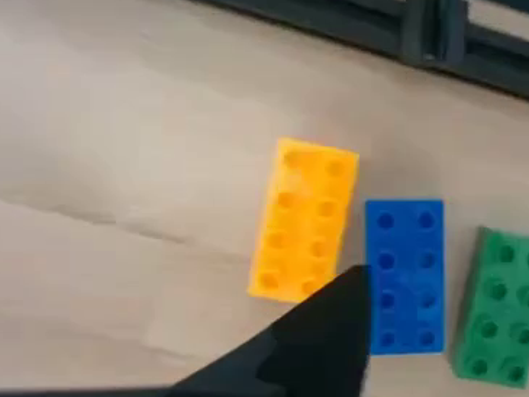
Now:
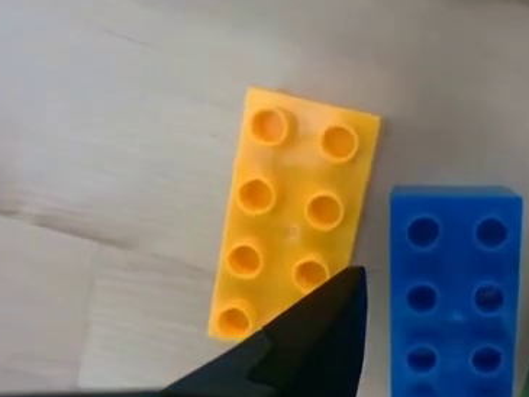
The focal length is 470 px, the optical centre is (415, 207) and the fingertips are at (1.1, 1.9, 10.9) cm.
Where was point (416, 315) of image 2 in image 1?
[383, 271]
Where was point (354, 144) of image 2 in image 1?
[344, 169]
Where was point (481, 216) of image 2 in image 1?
[420, 210]
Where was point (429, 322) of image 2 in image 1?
[390, 276]
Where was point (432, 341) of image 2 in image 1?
[392, 288]
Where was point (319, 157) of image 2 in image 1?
[324, 177]
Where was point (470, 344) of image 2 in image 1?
[416, 289]
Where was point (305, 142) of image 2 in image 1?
[315, 169]
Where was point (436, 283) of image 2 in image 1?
[393, 251]
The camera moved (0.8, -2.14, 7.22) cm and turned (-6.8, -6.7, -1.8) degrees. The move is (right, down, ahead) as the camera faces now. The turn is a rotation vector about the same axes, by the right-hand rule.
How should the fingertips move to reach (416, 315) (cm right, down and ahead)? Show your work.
Same point in image 1: (383, 271)
Lens distortion: small
With the camera's turn undone = (383, 271) rotated by (6.8, 6.7, 1.8) degrees = (437, 215)
Disparity in y = 215 - 315 = -100 px
Pixels from centre = 215 - 207 = 8 px
Depth = (focal length · move down - pixels from centre · move ahead) / disparity = (470 · (-2.14) - 8 · 7.22) / (-100) = (-1005.8 - 57.76) / (-100) = -1063.56 / (-100) = 10.6 cm
Right of the camera = (x - centre x) · depth / focal length = (416 - 415) · 10.6 / 470 = 0.0 cm
Down from the camera = (y - centre y) · depth / focal length = (315 - 207) · 10.6 / 470 = 2.4 cm
Offset = (right, down, depth) - fingertips = (0.0, 2.4, 10.6) - (1.1, 1.9, 10.9) = (-1.1, 0.5, -0.3) cm
Between the fingers? yes
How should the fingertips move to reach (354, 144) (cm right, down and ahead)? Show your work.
Same point in image 1: (344, 169)
Lens distortion: small
With the camera's turn undone = (344, 169) rotated by (6.8, 6.7, 1.8) degrees = (401, 111)
Disparity in x = 401 - 354 = 47 px
Pixels from centre = 401 - 415 = -14 px
Depth = (focal length · move right - pixels from centre · move ahead) / disparity = (470 · 0.8 - (-14) · 7.22) / 47 = (376 - (-101.08)) / 47 = 477.08 / 47 = 10.2 cm
Right of the camera = (x - centre x) · depth / focal length = (354 - 415) · 10.2 / 470 = -1.3 cm
Down from the camera = (y - centre y) · depth / focal length = (144 - 207) · 10.2 / 470 = -1.4 cm
Offset = (right, down, depth) - fingertips = (-1.3, -1.4, 10.2) - (1.1, 1.9, 10.9) = (-2.4, -3.3, -0.7) cm
Between the fingers? no
